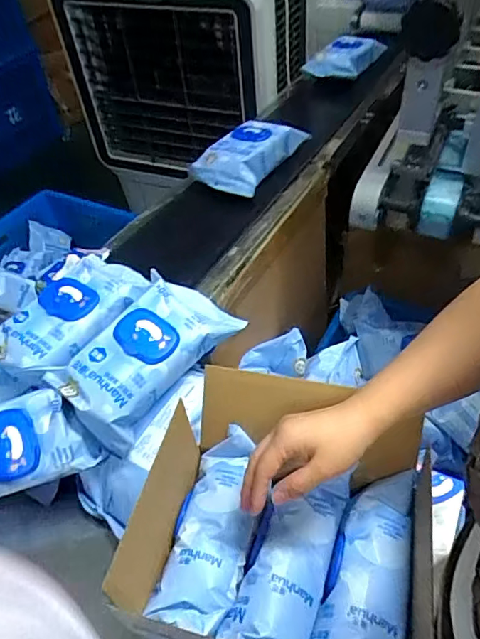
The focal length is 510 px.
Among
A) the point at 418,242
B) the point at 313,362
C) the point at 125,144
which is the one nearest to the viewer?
the point at 313,362

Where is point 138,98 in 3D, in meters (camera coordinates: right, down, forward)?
(-0.312, -0.679, 1.557)

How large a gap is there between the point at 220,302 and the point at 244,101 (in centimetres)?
101.5

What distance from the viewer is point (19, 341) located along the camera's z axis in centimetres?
65.4

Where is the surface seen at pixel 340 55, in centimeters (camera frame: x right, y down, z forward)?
(25.9, -67.6, 128.8)

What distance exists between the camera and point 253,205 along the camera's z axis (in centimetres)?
93.1

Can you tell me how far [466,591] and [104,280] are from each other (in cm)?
57.6

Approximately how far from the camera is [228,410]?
57.0cm

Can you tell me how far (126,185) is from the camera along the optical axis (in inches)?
76.36

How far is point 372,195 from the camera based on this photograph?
2.652ft

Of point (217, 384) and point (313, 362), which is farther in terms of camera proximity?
point (313, 362)

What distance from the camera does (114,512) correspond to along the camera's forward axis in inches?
25.05

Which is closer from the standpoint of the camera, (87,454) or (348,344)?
(87,454)

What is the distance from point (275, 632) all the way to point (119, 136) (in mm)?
1567

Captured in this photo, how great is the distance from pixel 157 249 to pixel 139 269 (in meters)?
0.10

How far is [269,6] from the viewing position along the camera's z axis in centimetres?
134.3

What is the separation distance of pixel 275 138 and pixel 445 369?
709mm

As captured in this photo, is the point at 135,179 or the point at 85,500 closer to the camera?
the point at 85,500

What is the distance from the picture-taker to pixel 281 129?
3.367ft

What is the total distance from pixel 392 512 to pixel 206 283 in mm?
429

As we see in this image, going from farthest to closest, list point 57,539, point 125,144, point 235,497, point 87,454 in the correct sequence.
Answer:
1. point 125,144
2. point 57,539
3. point 87,454
4. point 235,497

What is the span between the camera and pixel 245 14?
130.1 cm

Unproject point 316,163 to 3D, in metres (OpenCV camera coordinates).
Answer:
(0.162, -0.331, 1.073)
